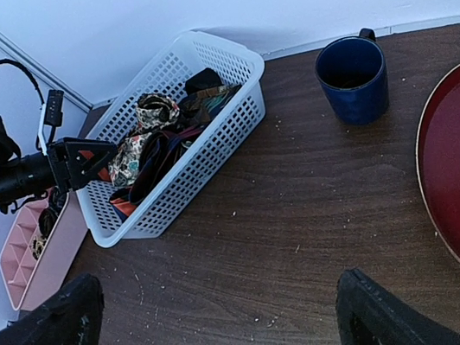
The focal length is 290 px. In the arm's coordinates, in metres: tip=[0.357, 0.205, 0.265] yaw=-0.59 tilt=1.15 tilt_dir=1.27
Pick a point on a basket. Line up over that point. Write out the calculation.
Basket: at (219, 139)
Going straight down, the gripper lands at: (343, 306)
Error right in the image ≈ -0.109 m
Error up in the image ≈ 0.228 m
Image right, in the arm's axes = (cos(yaw), sin(yaw)) = (cos(-0.59), sin(-0.59)) = (0.831, -0.556)
Image up, in the arm's axes = (-sin(yaw), cos(yaw)) = (0.556, 0.831)
Move = error right · image right + error up · image up = -0.109 · (0.831, -0.556) + 0.228 · (0.556, 0.831) = (0.036, 0.250) m
Goal = tip + move = (0.357, 0.205) + (0.036, 0.250) = (0.393, 0.455) m
Distance to move = √(0.036² + 0.250²) = 0.253 m
Lined up to begin with (within 0.02 m)? 0.253 ≥ 0.02, so no
